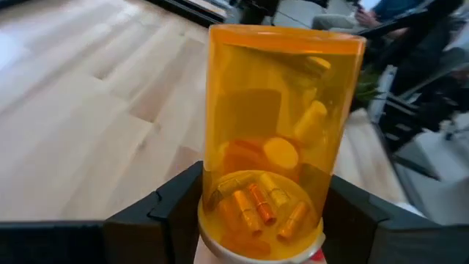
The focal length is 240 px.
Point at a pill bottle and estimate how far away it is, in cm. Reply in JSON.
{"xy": [283, 70], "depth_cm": 6.0}
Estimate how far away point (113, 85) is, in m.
0.339
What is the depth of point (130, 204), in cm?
23.8
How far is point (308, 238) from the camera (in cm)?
7.8
